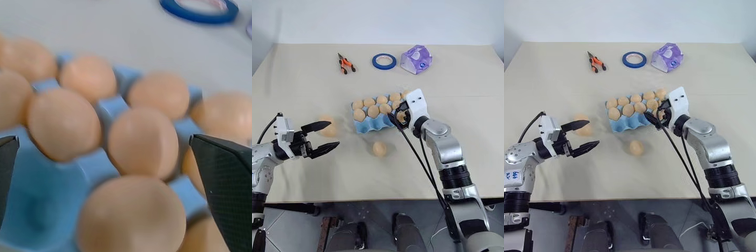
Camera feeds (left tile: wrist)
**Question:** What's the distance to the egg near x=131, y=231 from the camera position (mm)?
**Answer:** 106

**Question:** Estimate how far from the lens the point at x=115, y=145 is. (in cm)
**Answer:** 15

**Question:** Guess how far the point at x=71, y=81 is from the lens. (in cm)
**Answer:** 18

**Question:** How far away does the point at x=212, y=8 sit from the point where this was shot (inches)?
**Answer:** 17

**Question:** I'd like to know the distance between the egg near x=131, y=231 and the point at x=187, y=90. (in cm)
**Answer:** 13

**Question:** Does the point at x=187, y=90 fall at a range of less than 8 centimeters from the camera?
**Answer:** Nope

